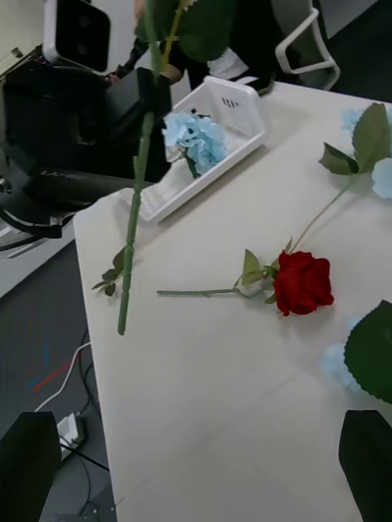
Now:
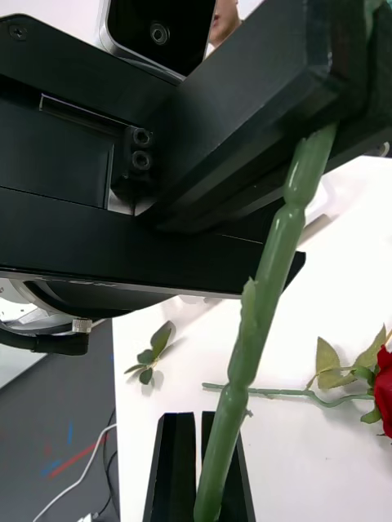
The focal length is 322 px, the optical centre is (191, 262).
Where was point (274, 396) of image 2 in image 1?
[212, 295]
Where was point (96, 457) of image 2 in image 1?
[74, 370]
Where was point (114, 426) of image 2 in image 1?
[87, 344]
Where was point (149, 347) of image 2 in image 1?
[112, 267]
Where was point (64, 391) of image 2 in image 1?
[36, 319]
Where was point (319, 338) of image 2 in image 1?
[246, 250]
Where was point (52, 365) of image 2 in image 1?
[20, 297]
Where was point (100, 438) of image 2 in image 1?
[76, 355]
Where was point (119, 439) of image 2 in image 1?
[91, 339]
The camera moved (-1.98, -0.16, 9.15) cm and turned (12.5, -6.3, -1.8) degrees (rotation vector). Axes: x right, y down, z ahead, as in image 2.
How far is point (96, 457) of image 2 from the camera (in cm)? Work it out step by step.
In image 1: (74, 370)
Lens distortion: too large to triangulate
Depth ≈ 152.2 cm
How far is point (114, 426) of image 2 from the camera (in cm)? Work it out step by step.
In image 1: (87, 344)
Lens distortion: small
With the camera's turn undone = (87, 344) rotated by (-12.5, 6.3, 1.8) degrees = (114, 418)
Parallax in y = 418 - 426 = -8 px, too small to triangulate
Depth ≈ 162.0 cm
